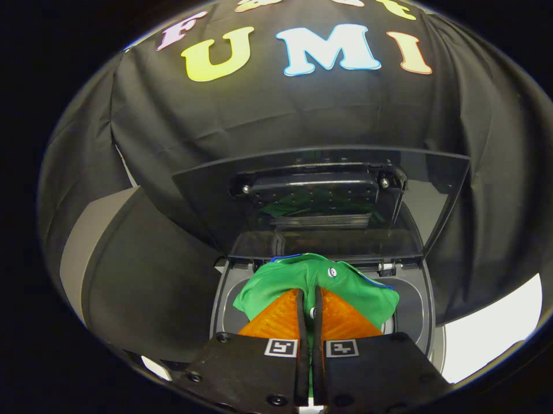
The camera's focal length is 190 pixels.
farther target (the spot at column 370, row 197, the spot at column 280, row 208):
the spot at column 280, row 208
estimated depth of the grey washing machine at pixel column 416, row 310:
183 mm
